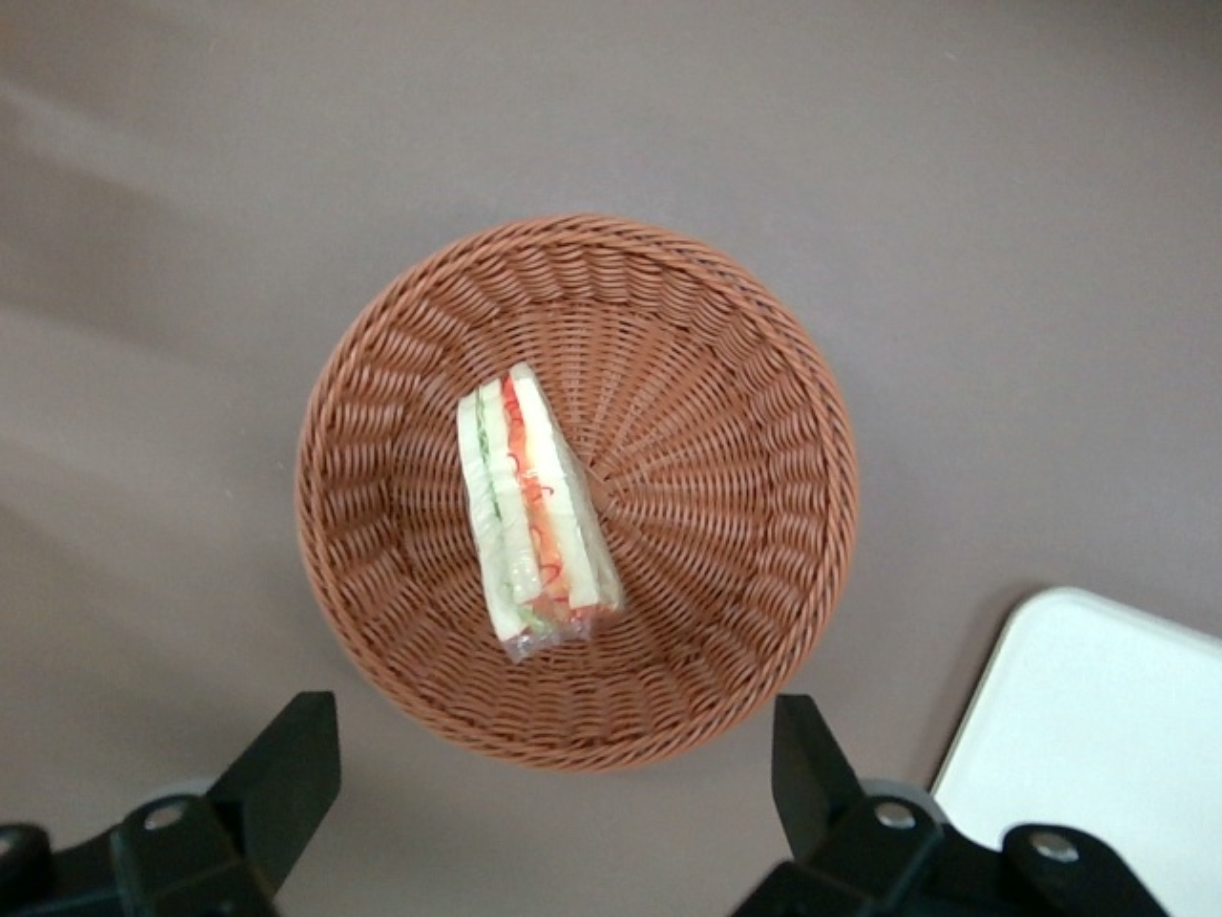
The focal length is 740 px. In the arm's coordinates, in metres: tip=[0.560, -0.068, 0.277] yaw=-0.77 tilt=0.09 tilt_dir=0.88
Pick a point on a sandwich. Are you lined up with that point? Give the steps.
Sandwich: pixel (537, 509)
Spot straight below the gripper: (589, 557)
Error right in the image ≈ -0.024 m
Error up in the image ≈ 0.020 m
Image right, in the arm's axes = (cos(yaw), sin(yaw)) = (cos(-0.77), sin(-0.77)) = (0.718, -0.696)
Image up, in the arm's axes = (-sin(yaw), cos(yaw)) = (0.696, 0.718)
Move = error right × image right + error up × image up = -0.024 × (0.718, -0.696) + 0.020 × (0.696, 0.718) = (-0.003, 0.031) m
Goal = tip + move = (0.560, -0.068) + (-0.003, 0.031) = (0.557, -0.037) m
Length of the move = √((-0.003)² + 0.031²) = 0.031 m
Lined up (within 0.02 m)? 0.031 ≥ 0.02, so no
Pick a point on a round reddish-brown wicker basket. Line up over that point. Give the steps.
Round reddish-brown wicker basket: pixel (726, 384)
Spot straight below the gripper: (589, 557)
Error right in the image ≈ 0.075 m
Error up in the image ≈ 0.079 m
Image right, in the arm's axes = (cos(yaw), sin(yaw)) = (cos(-0.77), sin(-0.77)) = (0.718, -0.696)
Image up, in the arm's axes = (-sin(yaw), cos(yaw)) = (0.696, 0.718)
Move = error right × image right + error up × image up = 0.075 × (0.718, -0.696) + 0.079 × (0.696, 0.718) = (0.109, 0.005) m
Goal = tip + move = (0.560, -0.068) + (0.109, 0.005) = (0.669, -0.063) m
Length of the move = √(0.109² + 0.005²) = 0.109 m
Lined up to begin with (within 0.02 m)? 0.109 ≥ 0.02, so no
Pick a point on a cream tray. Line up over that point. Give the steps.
Cream tray: pixel (1108, 746)
Spot straight below the gripper: (589, 557)
Error right in the image ≈ 0.312 m
Error up in the image ≈ -0.143 m
Image right, in the arm's axes = (cos(yaw), sin(yaw)) = (cos(-0.77), sin(-0.77)) = (0.718, -0.696)
Image up, in the arm's axes = (-sin(yaw), cos(yaw)) = (0.696, 0.718)
Move = error right × image right + error up × image up = 0.312 × (0.718, -0.696) + (-0.143) × (0.696, 0.718) = (0.124, -0.320) m
Goal = tip + move = (0.560, -0.068) + (0.124, -0.320) = (0.684, -0.388) m
Length of the move = √(0.124² + (-0.320)²) = 0.343 m
Lined up to begin with (within 0.02 m)? 0.343 ≥ 0.02, so no
